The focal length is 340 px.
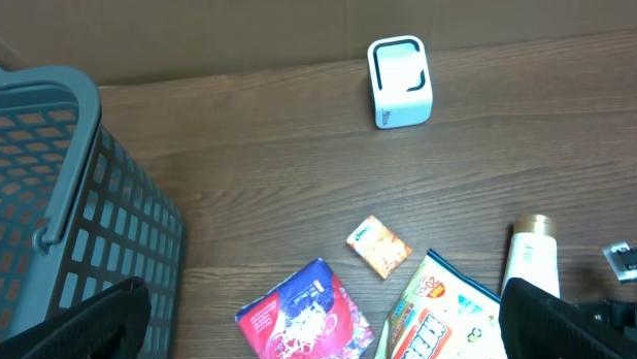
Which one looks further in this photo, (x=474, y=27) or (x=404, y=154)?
(x=474, y=27)

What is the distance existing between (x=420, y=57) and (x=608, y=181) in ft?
1.080

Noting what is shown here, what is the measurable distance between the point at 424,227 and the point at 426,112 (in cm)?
18.3

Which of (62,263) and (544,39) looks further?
(544,39)

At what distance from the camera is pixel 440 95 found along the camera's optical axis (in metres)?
0.579

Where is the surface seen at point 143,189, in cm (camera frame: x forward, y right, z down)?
(39.0, -20.4, 1.1)

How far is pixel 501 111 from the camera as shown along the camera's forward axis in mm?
551

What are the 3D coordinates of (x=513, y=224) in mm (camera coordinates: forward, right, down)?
(474, 278, 64)

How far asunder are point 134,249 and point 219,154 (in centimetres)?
25.9

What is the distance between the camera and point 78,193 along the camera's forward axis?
0.263 meters

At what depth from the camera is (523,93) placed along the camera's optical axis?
22.09 inches

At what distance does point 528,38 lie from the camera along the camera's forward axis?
1.980ft

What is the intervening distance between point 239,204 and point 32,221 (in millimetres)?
300

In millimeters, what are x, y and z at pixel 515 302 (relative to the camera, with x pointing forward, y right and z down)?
(80, 47, 30)

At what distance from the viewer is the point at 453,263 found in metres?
0.461

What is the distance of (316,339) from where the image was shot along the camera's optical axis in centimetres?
39.2

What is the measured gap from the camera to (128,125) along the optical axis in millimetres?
637

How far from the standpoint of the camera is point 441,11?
0.554 meters

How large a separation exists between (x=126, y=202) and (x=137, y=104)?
384 mm

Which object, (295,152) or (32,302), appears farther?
(295,152)

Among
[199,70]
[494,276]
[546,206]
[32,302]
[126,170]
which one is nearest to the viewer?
[32,302]

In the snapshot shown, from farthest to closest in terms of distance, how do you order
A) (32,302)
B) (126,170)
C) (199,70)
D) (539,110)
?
(199,70) > (539,110) > (126,170) > (32,302)

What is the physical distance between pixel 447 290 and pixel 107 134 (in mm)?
422
